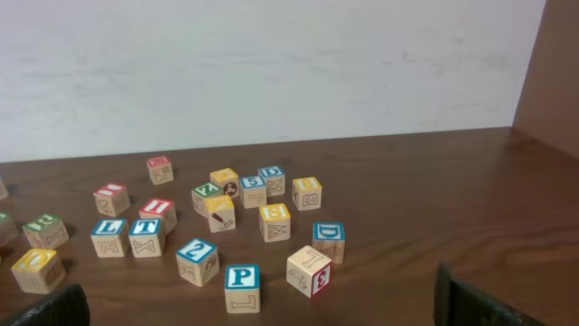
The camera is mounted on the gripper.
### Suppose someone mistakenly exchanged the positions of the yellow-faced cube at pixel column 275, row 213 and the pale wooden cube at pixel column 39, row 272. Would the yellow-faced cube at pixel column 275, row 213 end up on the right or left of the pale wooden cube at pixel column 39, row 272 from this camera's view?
left

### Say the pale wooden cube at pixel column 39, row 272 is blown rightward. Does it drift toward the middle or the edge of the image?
the middle

